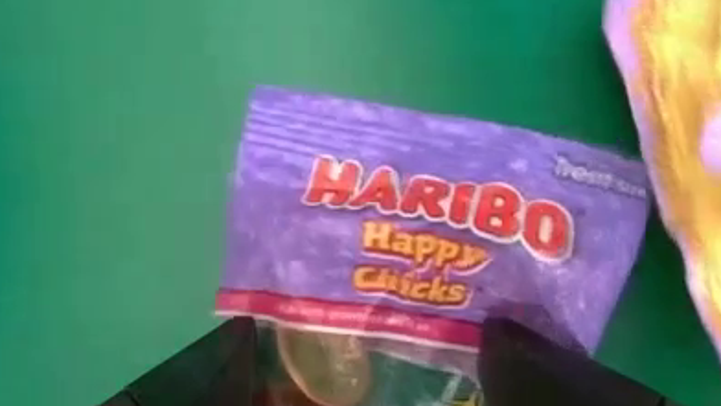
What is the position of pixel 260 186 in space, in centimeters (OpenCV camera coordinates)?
(-1.9, -0.3, 11.3)

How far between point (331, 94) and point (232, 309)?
0.152 feet

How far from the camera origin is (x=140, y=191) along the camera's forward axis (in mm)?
117

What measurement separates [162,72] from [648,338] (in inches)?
4.16

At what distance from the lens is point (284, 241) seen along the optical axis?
0.111 metres

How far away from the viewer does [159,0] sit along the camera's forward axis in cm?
12.7

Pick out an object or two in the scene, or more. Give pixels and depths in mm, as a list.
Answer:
- purple Haribo packet [420,223]: 108 mm

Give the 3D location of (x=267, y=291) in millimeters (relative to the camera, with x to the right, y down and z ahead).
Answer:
(-18, 17, 110)

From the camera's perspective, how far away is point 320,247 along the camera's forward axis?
110mm

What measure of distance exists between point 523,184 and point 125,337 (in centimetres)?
8.0

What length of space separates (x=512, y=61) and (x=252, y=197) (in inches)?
2.22

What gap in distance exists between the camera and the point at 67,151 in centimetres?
12.0

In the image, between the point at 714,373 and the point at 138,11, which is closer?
the point at 714,373

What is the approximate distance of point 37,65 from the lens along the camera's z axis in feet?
0.409

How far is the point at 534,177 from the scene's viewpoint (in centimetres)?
10.9

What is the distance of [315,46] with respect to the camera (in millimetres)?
122
